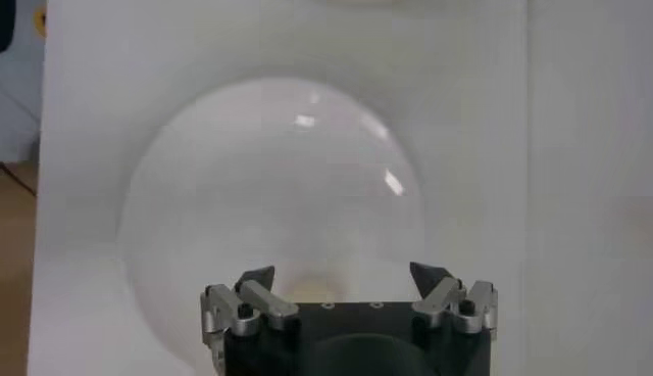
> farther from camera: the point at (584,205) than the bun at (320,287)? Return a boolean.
true
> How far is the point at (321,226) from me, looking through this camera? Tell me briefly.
In this image, the depth of the point at (321,226) is roughly 37.9 cm.
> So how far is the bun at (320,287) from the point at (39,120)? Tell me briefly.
The estimated distance from the point at (39,120) to the bun at (320,287) is 77.1 cm.
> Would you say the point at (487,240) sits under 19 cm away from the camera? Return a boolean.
false
